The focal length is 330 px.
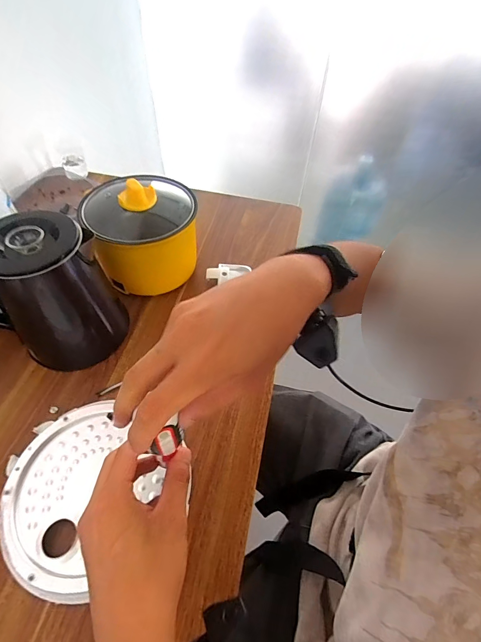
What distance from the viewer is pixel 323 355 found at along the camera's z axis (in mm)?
253

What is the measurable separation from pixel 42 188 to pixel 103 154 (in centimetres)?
68.8

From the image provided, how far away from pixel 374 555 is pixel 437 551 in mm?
77

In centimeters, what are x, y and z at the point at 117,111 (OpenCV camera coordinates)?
(-45.3, -77.1, 121.0)

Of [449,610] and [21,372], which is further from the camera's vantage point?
[21,372]

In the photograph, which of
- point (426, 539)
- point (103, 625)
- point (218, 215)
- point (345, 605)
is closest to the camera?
point (103, 625)

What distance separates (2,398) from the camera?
436mm

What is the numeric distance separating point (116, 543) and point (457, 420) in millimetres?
276

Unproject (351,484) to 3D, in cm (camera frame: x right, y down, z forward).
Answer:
(16.6, 24.4, 49.1)

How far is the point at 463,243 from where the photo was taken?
1434 millimetres

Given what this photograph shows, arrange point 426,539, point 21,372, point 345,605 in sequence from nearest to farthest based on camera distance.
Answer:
point 426,539
point 345,605
point 21,372

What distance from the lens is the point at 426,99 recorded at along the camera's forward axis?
40.74 inches

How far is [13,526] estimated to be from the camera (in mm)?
338

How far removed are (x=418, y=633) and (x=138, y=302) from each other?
49.2cm

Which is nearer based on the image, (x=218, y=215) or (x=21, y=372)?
(x=21, y=372)

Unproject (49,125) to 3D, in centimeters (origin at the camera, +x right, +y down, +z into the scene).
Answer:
(-63.3, -64.6, 109.1)

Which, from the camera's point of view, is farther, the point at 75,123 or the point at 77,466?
the point at 75,123

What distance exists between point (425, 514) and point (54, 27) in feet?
4.454

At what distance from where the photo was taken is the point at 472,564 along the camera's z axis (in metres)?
0.236

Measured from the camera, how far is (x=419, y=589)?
0.863 ft

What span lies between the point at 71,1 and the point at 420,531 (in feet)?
4.384

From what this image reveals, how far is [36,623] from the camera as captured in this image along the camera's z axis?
309 millimetres

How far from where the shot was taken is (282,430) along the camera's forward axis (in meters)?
0.600
